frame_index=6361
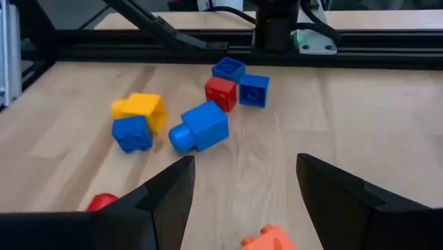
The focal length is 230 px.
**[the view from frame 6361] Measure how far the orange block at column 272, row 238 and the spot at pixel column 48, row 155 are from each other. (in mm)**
About 247mm

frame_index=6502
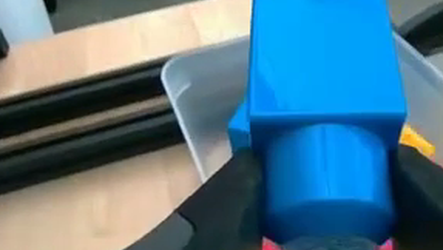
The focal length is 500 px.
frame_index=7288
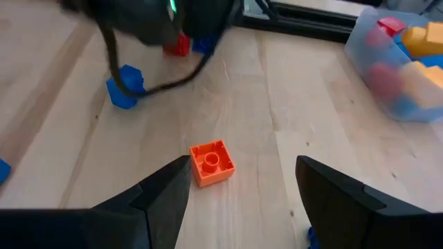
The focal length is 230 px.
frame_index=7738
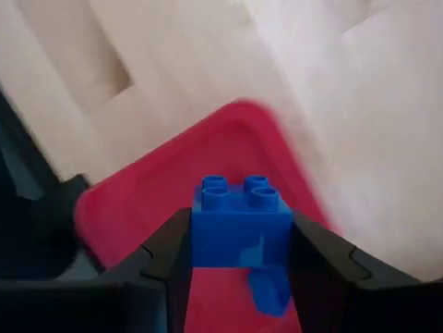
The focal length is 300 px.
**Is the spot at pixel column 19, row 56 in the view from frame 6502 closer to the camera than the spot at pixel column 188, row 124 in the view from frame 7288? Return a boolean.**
False

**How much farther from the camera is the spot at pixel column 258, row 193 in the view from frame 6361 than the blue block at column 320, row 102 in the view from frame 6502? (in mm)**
104mm

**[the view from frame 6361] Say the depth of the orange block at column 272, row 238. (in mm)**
About 147mm

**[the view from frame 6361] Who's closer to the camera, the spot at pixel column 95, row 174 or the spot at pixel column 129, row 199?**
The spot at pixel column 129, row 199

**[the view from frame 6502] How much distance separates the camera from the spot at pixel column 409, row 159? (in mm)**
About 96mm

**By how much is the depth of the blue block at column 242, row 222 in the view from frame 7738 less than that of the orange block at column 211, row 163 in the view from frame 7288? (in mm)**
109mm

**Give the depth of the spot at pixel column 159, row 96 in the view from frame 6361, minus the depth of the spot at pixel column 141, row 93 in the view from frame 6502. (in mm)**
-97mm

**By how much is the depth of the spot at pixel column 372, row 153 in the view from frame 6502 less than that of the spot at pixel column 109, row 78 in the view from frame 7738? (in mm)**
120mm

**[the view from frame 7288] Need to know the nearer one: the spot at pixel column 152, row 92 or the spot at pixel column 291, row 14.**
The spot at pixel column 152, row 92

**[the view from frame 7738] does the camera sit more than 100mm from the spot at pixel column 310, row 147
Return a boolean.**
True

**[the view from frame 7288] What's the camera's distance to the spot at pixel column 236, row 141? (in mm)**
About 238mm

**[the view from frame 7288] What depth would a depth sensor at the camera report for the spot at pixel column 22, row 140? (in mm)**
About 198mm

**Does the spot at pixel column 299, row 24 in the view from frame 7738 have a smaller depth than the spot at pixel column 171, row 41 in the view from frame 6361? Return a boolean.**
True

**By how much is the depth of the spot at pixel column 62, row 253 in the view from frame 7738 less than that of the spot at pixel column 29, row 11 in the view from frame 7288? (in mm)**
57mm

